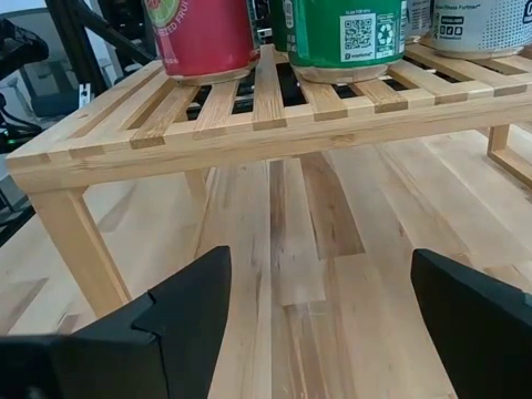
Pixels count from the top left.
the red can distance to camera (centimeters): 21.1
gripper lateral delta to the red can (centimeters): 6.6 to the left
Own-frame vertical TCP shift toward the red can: up
